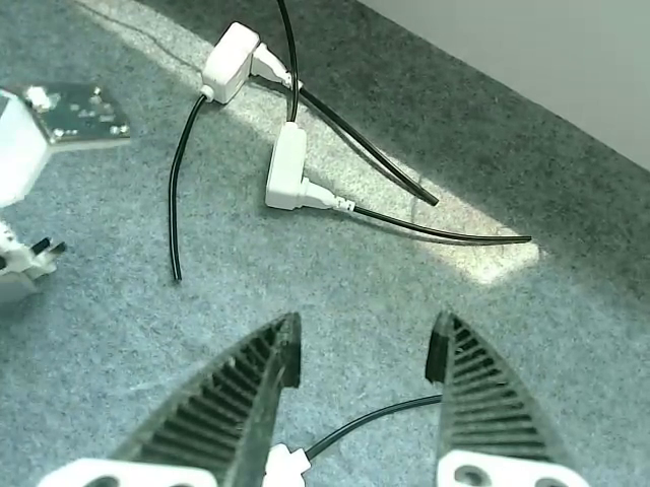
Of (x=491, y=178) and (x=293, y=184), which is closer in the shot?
(x=293, y=184)

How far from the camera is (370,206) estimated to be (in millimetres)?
317

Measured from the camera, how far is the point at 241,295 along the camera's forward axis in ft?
0.954

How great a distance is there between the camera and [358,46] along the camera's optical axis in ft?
1.164

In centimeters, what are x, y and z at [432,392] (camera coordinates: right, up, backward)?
(5.9, -9.2, -28.6)

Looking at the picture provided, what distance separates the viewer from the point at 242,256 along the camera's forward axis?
0.298m

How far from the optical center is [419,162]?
33.1cm

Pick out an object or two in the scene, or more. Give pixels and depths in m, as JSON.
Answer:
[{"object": "pale wall", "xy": [528, 52], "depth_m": 0.324}]

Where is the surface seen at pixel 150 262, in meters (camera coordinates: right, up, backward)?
(-0.118, -0.011, -0.291)

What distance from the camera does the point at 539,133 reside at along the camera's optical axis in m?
0.348

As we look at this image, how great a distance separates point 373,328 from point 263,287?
0.075m

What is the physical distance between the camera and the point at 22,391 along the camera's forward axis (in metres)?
0.263

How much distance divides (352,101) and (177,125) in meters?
0.127

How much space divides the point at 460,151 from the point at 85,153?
26.0cm

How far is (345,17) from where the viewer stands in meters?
0.361

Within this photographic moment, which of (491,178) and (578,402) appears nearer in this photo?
(578,402)

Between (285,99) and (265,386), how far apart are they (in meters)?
0.273
